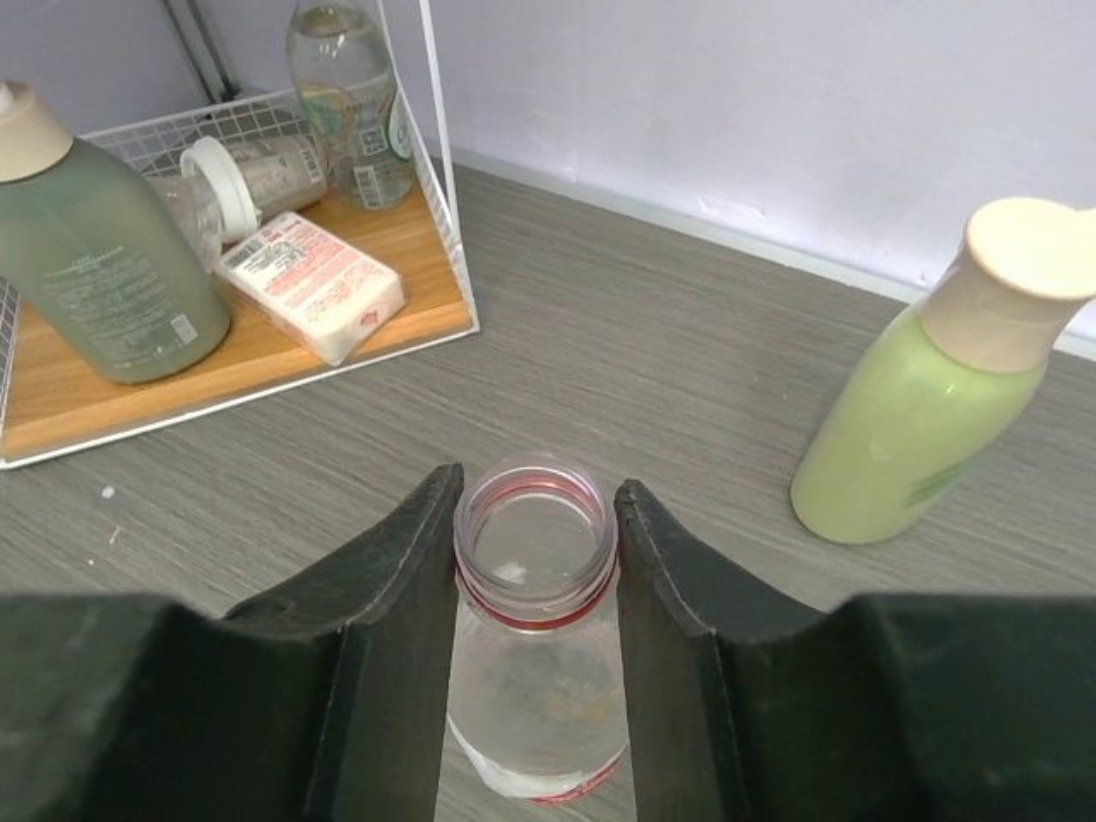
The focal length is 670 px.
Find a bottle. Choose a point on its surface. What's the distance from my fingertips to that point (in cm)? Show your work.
Where the fingertips would meet: at (538, 491), depth ≈ 14.9 cm
Bottle: at (956, 367), depth ≈ 24.8 cm
Ahead = object depth - fingertip depth = 24.8 - 14.9 = 9.9 cm
Right of the fingertips ≈ 15.4 cm
Down from the fingertips ≈ -3.4 cm
Total distance = sqrt(ahead^2 + right^2 + down^2) = sqrt(9.9^2 + 15.4^2 + (-3.4)^2) = 18.6 cm
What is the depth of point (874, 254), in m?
0.48
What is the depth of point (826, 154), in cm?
44.7
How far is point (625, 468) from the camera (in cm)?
38.4
